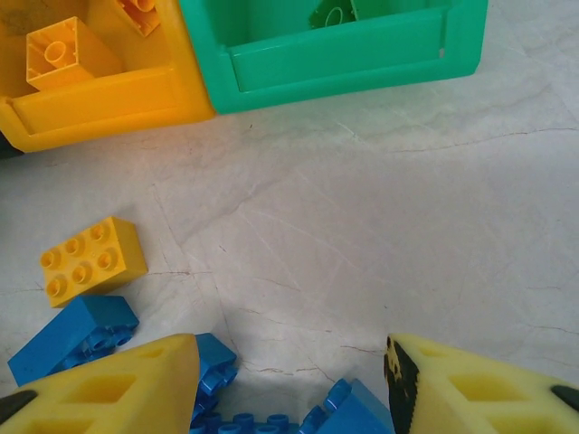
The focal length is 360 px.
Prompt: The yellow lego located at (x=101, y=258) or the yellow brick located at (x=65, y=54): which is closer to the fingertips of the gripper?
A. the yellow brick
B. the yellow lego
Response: B

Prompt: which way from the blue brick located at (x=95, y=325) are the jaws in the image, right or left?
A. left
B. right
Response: B

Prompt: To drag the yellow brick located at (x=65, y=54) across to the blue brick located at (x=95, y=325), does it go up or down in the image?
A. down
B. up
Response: A

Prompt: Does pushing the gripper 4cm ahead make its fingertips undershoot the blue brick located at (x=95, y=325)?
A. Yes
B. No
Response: A

